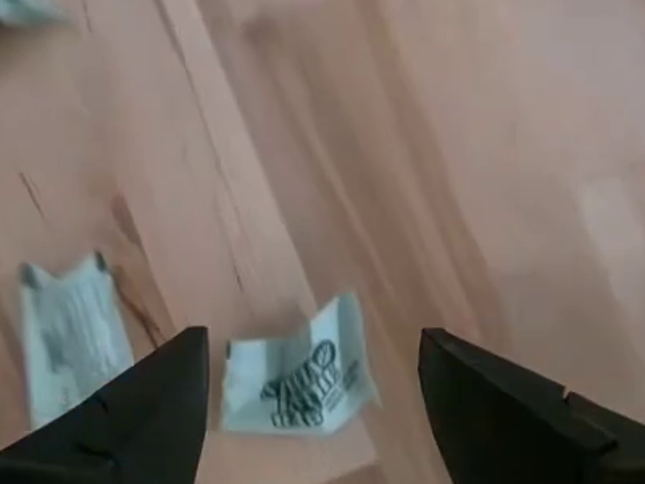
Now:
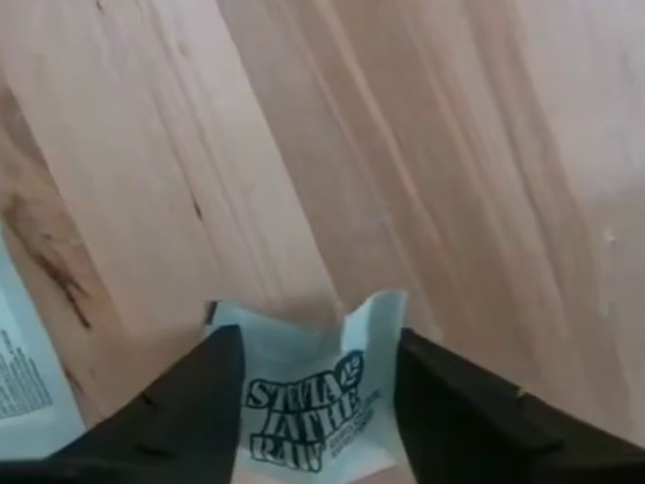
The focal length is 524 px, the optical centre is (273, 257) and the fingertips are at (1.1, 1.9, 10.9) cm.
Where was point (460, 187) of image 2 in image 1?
[410, 267]
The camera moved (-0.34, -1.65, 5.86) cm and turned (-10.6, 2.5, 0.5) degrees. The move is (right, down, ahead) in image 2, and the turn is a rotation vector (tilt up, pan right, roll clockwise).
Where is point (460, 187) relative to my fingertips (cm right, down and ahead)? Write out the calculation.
Same point in image 1: (410, 267)
Lens distortion: small
Without the rotation = (410, 267) rotated by (10.6, -2.5, -0.5) degrees = (387, 169)
Shift in x = 387 - 460 = -73 px
Pixels from centre = 387 - 273 = 114 px
Depth = (focal length × move right - pixels from centre × move ahead) / shift = (524 × (-0.34) - 114 × 5.86) / (-73) = (-178.16 - 668.04) / (-73) = -846.2 / (-73) = 11.6 cm
Right of the camera = (x - centre x) × depth / focal length = (460 - 273) × 11.6 / 524 = 4.1 cm
Down from the camera = (y - centre y) × depth / focal length = (187 - 257) × 11.6 / 524 = -1.5 cm
Offset = (right, down, depth) - fingertips = (4.1, -1.5, 11.6) - (1.1, 1.9, 10.9) = (3.0, -3.4, 0.7) cm
Between the fingers? no
